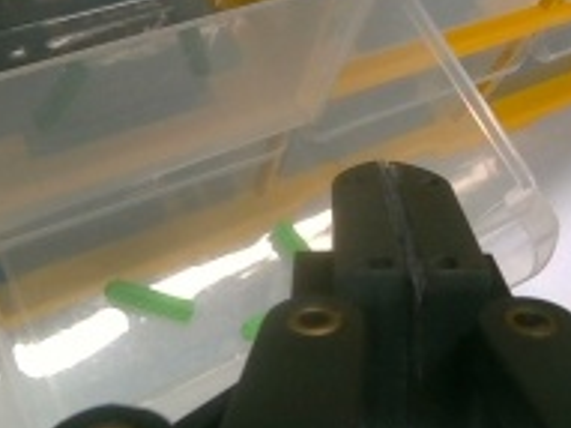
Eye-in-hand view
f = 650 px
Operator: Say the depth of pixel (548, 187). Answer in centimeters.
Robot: 37.6 centimeters.
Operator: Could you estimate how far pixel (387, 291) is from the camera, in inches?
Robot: 3.2 inches.
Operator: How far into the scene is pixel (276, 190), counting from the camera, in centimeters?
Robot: 31.4 centimeters.
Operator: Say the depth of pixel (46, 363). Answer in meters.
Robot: 0.288 meters.
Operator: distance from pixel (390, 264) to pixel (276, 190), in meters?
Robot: 0.232 meters.
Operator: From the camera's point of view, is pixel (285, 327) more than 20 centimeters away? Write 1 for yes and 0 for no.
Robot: 0
